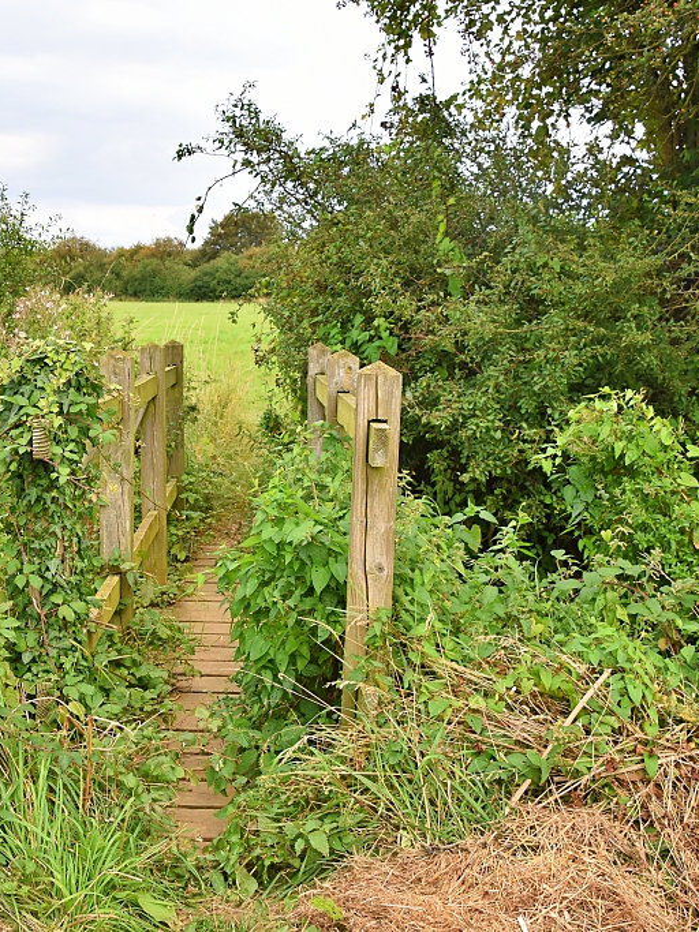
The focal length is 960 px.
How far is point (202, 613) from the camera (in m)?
6.355
